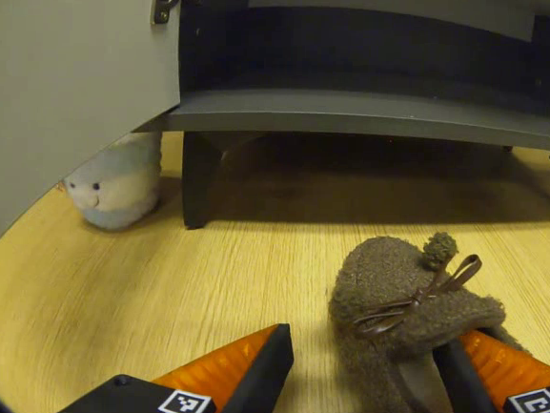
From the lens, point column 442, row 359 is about 108 millimeters away.
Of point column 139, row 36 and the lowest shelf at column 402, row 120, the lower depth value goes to point column 139, row 36.
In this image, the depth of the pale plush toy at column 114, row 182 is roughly 268 millimeters.
